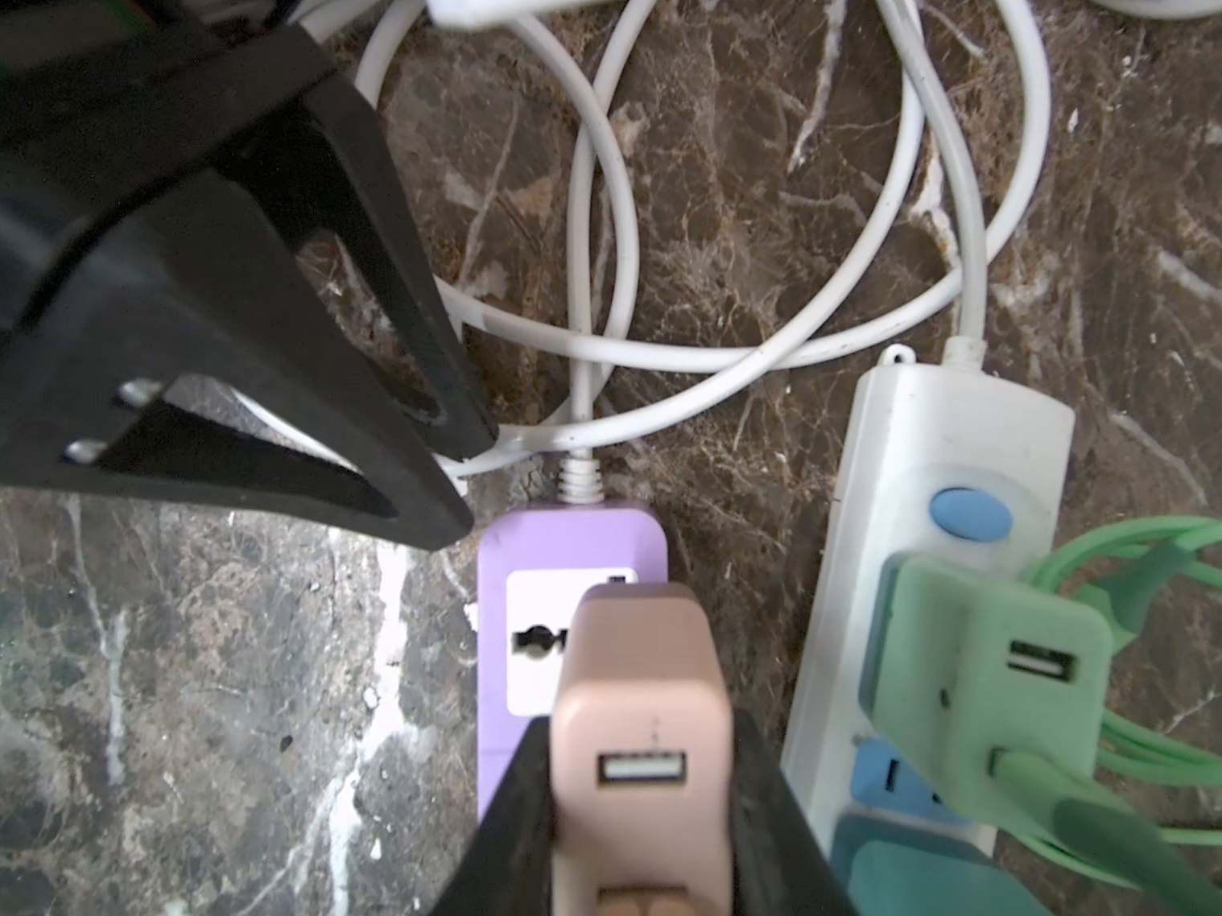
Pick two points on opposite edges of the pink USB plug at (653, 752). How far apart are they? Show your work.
Physical size: about 2.5 cm
Endpoints: (551, 752), (732, 752)
Size in pixels = 732 - 551 = 181 px
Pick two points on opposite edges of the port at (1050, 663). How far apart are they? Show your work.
Physical size: about 1.2 cm
Endpoints: (1008, 652), (1073, 669)
Size in pixels = sqrt((1073 - 1008)^2 + (669 - 652)^2) = 67 px
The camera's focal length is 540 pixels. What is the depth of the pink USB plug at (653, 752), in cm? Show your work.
Distance from the camera = focal length * physical size / size in pixels = 540 * 2.5 / 181 = 7.5 cm
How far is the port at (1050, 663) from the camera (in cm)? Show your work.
Distance from the camera = focal length * physical size / size in pixels = 540 * 1.2 / 67 = 9.7 cm
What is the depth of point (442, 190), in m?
0.172
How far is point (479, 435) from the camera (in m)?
0.141
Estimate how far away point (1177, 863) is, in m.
0.070
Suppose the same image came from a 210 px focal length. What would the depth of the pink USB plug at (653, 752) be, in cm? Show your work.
Distance from the camera = focal length * physical size / size in pixels = 210 * 2.5 / 181 = 2.9 cm
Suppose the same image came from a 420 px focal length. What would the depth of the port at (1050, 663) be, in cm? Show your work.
Distance from the camera = focal length * physical size / size in pixels = 420 * 1.2 / 67 = 7.5 cm
